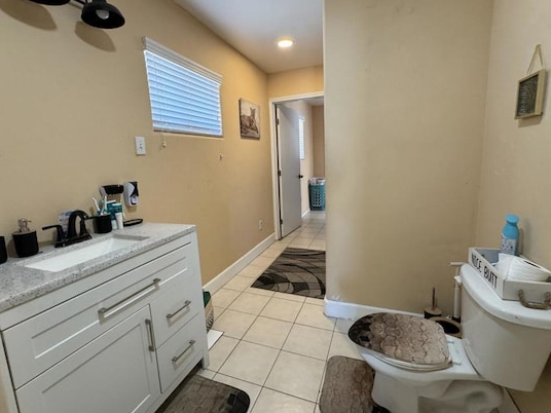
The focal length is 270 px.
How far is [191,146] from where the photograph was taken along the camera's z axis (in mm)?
2173

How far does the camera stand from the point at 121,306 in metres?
1.08

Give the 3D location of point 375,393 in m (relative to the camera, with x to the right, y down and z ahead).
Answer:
(0.50, 0.93, 1.36)

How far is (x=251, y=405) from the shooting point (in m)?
1.40

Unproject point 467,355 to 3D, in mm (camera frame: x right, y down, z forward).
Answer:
(813, 632, 1157)

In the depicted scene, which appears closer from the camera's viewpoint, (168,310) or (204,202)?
(168,310)

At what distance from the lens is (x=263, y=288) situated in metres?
2.60

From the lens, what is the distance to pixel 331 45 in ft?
5.73

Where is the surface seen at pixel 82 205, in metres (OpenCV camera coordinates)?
(-1.02, -0.01, 1.41)

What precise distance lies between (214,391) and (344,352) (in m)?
0.82

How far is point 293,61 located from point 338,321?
2.84 m

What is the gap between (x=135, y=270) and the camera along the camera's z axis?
1.13m

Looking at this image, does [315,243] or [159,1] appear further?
[315,243]

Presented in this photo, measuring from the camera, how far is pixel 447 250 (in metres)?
1.74

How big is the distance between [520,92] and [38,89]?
2146 mm

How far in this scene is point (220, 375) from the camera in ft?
5.21

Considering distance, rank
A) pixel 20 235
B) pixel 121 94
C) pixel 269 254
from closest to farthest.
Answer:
pixel 20 235
pixel 121 94
pixel 269 254

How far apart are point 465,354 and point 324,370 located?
2.48ft

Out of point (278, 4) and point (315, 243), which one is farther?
point (315, 243)

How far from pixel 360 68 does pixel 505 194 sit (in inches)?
42.9

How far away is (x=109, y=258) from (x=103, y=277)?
0.07 m

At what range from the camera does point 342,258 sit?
2.00 meters

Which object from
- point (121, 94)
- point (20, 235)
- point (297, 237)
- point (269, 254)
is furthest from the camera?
point (297, 237)
